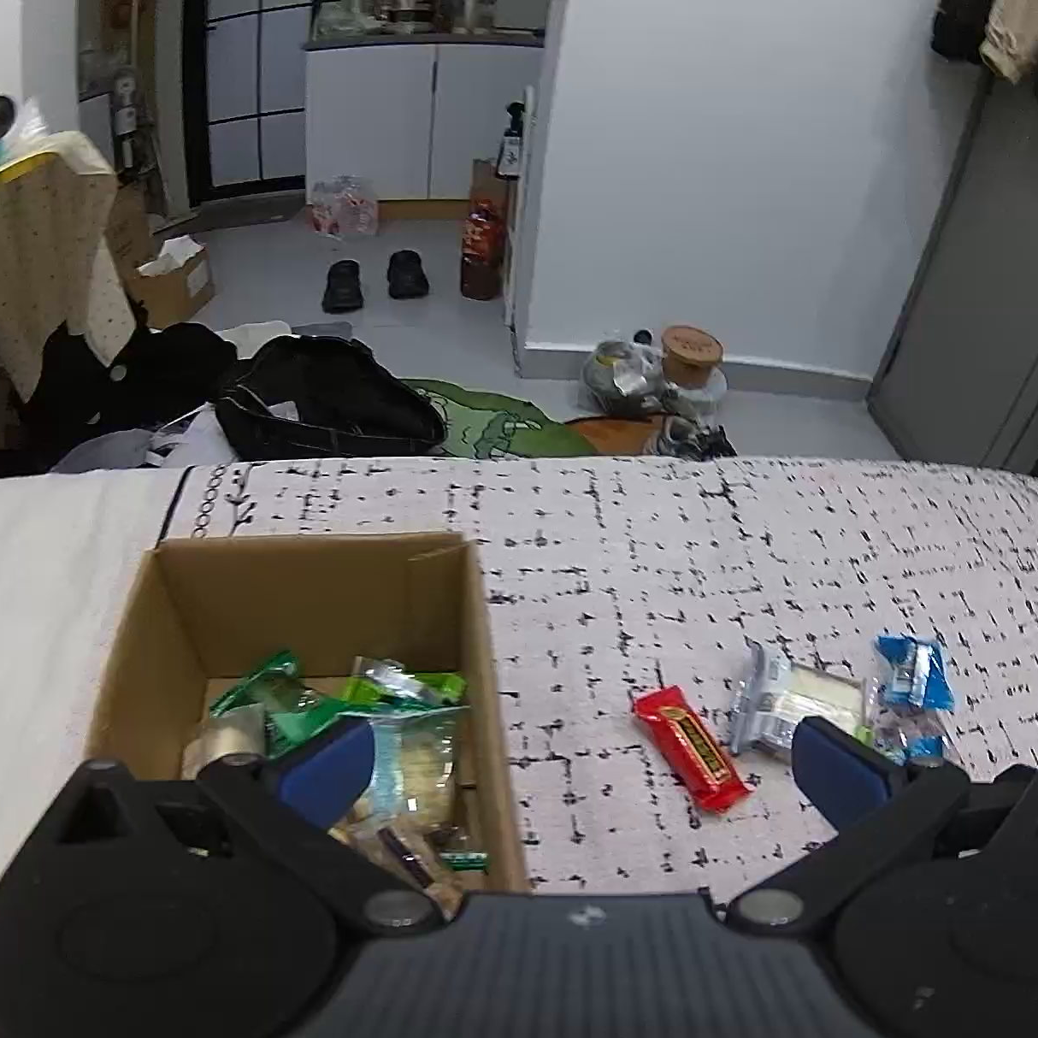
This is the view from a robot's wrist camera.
Input: If the blue packet located at x=917, y=685 were spun around to face directly toward the red packet located at x=694, y=754, which side of the picture would it be facing, left or right?
[A] right
[B] left
Output: [B]
Input: If this photo were rotated a quarter turn counterclockwise, would the blue packet located at x=917, y=685 end up above or below the red packet located at x=694, y=754?
[A] below
[B] above
Output: [B]
Input: If the camera rolled a full turn around its lens axis, which side of the image would the cardboard box located at x=209, y=607 be on, left or right?
[A] right
[B] left
Output: [B]
Input: To slide the cardboard box located at x=209, y=607 toward the centre of the photo, which side of it should I push, right or left?
[A] left
[B] right
Output: [A]
